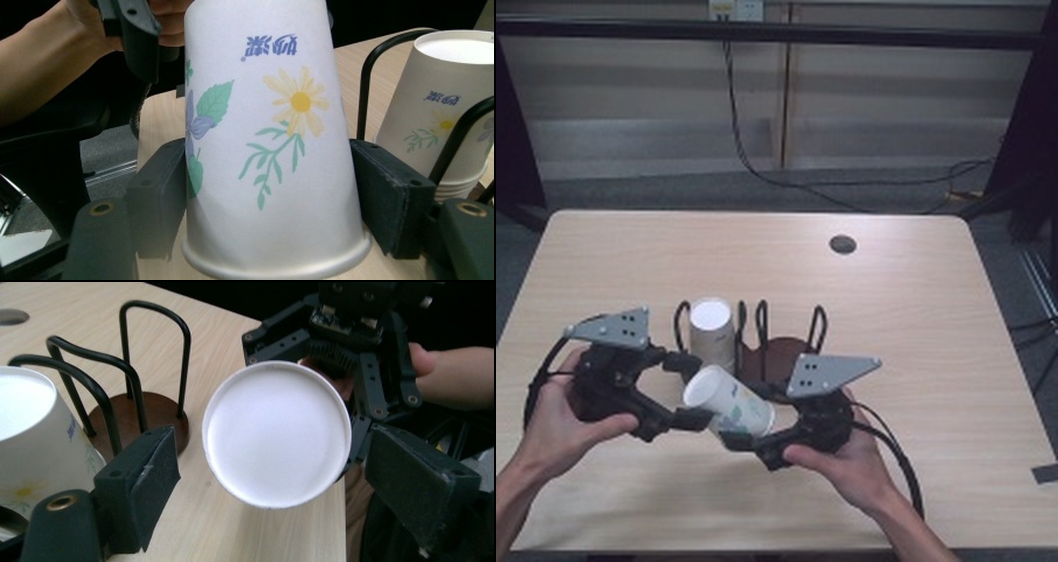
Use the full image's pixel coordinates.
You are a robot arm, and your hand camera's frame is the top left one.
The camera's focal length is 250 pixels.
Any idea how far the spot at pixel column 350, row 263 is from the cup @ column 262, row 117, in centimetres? about 4.2 cm
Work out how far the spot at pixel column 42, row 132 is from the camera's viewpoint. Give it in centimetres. about 29.5 cm
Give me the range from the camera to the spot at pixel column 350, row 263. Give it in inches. about 2.4 in
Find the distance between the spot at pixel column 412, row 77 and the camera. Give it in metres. about 0.154 m
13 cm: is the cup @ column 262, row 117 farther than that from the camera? no
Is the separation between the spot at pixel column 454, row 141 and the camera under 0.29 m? yes
